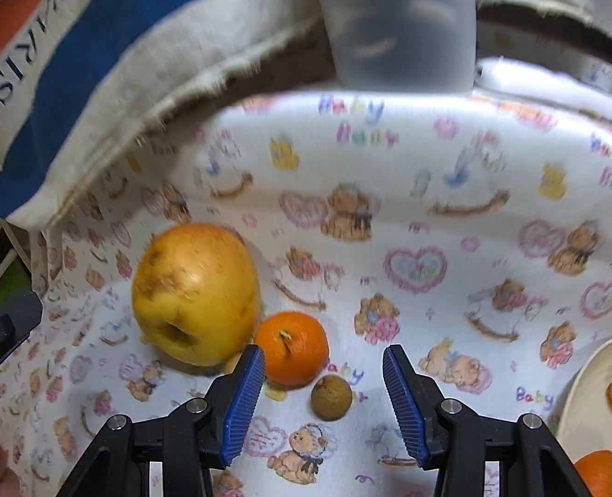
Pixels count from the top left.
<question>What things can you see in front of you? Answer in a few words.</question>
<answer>Yellow fruit, orange fruits, small brown fruit, patterned cloth, striped fabric, grey container, pale dish, gripper fingers</answer>
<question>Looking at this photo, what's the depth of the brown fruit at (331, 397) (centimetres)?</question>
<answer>13.4 cm</answer>
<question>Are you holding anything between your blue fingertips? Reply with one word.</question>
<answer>No</answer>
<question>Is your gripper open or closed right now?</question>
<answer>Your gripper is open.</answer>
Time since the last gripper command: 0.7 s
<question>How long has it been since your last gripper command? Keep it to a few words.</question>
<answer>0.7 s</answer>
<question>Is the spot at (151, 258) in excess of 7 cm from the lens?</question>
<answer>Yes</answer>
